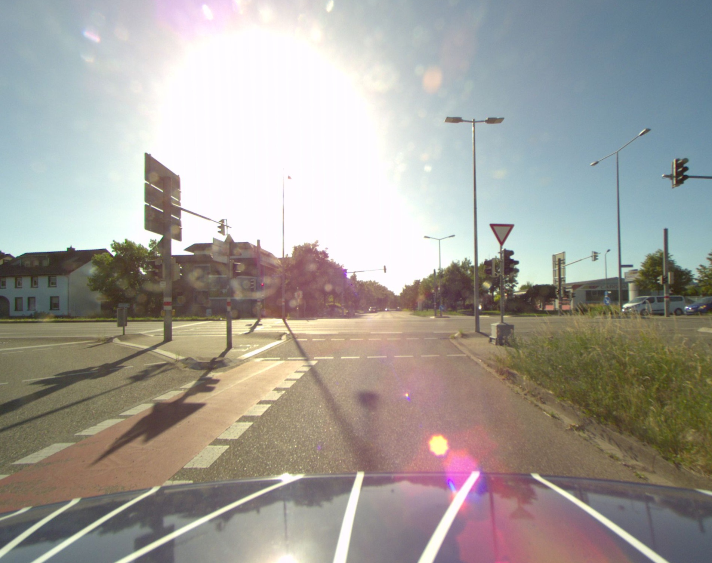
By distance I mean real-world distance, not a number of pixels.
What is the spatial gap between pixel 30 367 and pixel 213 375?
5.53m

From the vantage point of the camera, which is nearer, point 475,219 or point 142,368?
point 142,368

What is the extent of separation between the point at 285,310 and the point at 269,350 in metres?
46.1

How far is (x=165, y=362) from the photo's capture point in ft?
30.6

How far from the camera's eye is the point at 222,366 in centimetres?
804

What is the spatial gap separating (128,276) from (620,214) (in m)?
51.7

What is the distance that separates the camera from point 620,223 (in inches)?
945

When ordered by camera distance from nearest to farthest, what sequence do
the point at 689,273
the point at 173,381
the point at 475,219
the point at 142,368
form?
1. the point at 173,381
2. the point at 142,368
3. the point at 475,219
4. the point at 689,273

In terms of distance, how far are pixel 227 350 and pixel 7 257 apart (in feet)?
224

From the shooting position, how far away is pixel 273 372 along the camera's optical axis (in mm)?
7872

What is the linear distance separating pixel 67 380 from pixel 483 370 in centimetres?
931

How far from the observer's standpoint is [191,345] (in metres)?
12.5

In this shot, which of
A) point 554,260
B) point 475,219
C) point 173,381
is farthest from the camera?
point 554,260

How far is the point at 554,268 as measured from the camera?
3776 cm

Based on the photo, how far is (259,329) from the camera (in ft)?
61.2

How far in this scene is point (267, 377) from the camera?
24.1 ft

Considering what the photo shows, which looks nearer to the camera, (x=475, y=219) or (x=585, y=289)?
(x=475, y=219)

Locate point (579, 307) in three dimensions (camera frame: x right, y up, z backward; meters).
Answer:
(32.35, -3.80, -48.35)

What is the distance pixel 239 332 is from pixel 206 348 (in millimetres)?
5654

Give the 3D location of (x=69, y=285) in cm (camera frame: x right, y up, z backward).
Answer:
(-3872, -60, -4681)

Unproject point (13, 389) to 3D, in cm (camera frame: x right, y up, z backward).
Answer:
(-685, -217, -680)

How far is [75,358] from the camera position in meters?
10.2
